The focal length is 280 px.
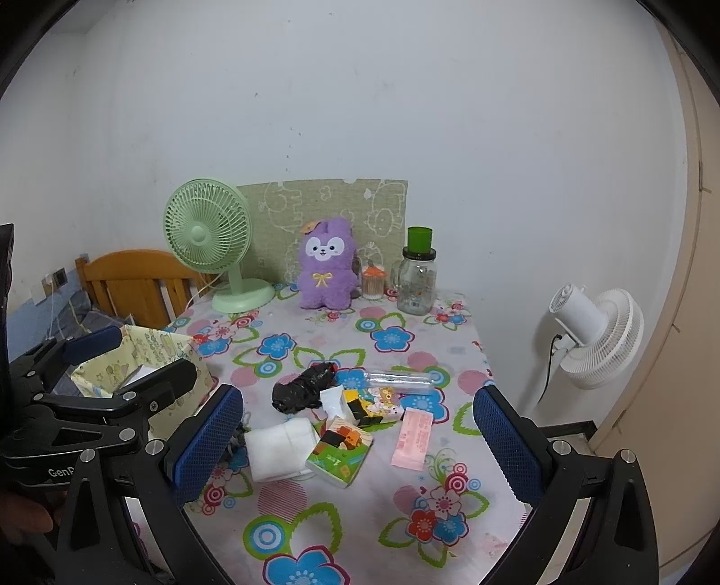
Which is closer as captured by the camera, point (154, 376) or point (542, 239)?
point (154, 376)

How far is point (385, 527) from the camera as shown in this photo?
22.0cm

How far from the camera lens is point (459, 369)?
44.4 centimetres

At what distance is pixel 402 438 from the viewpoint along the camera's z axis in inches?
12.57

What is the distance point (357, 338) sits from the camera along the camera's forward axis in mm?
534

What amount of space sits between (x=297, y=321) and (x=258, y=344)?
106 millimetres

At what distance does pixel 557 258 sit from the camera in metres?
0.62

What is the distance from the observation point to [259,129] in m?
0.58

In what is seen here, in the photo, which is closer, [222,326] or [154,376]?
[154,376]

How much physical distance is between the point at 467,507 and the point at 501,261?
0.61m

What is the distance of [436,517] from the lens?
22.3 cm

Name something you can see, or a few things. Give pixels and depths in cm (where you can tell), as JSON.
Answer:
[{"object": "clear tube", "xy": [398, 378]}, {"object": "pink packet", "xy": [412, 434], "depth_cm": 32.4}]

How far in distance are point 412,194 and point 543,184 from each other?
0.36 meters

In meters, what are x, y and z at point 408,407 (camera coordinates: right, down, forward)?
(0.073, 0.143, 0.377)

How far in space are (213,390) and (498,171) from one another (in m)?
0.76

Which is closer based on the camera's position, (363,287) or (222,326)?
(222,326)

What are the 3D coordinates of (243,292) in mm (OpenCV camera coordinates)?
(-294, -40, 669)

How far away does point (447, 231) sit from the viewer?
0.65 m
